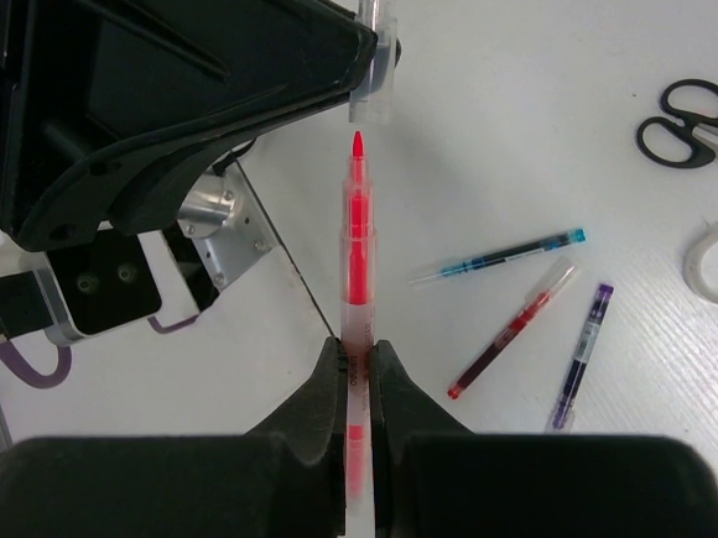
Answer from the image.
1. Which is more close to camera, point [591, 38] or point [321, 5]?
Point [321, 5] sits closer.
2. How far is point [591, 38] located from point [453, 313]? I need it in mm.
About 230 millimeters apart.
3. Who is nearer to the camera, point [453, 313] or point [627, 186]?
That would be point [627, 186].
4. What's farther from the viewpoint: point [565, 97] or point [389, 76]?
That's point [565, 97].
5. How far back from the lens is point [691, 186]? I need it in mm.
Somewhere near 324 millimeters.
6. Taking depth into account, what's the distance between point [627, 186] and point [321, 5]? I need it in mm.
I get 312 millimeters.
